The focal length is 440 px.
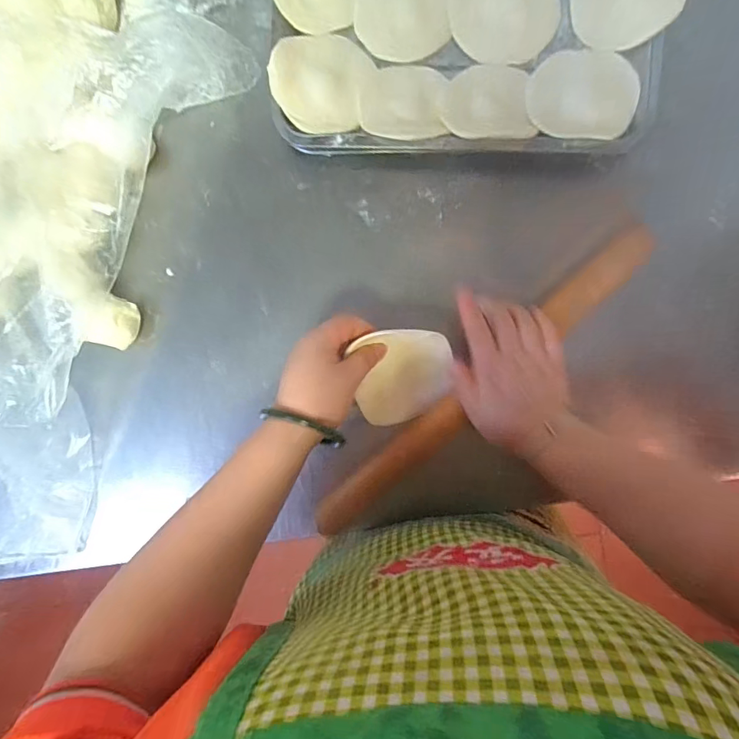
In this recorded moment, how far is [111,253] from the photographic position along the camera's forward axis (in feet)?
1.34

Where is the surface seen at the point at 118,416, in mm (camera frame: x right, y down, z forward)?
(-258, 50, 467)

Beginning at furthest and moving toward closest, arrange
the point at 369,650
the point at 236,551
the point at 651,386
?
the point at 651,386 → the point at 236,551 → the point at 369,650

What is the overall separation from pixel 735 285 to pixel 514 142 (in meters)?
0.25

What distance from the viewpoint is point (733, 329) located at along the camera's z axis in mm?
402

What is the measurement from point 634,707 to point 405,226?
0.39 metres

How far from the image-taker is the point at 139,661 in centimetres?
25.2

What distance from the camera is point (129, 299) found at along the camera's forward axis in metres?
0.45

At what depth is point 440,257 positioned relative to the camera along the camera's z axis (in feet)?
1.39

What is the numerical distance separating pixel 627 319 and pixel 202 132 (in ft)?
1.46

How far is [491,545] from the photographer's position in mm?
301

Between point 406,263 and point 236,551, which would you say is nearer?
point 236,551

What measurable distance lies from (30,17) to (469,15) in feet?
1.26

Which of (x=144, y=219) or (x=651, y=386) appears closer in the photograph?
(x=651, y=386)

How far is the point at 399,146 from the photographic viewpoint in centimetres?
40.8

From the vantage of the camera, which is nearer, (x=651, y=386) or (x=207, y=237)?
(x=651, y=386)

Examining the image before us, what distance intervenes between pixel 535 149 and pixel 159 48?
0.33m

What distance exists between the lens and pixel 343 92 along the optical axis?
0.42 m

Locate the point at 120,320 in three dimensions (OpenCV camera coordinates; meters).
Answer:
(-0.232, -0.045, 0.427)

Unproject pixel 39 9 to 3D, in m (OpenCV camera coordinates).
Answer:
(-0.283, -0.309, 0.408)

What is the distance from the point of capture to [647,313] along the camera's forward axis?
393 mm

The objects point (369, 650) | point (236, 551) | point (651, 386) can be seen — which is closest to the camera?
point (369, 650)

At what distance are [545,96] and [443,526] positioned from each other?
39.1cm
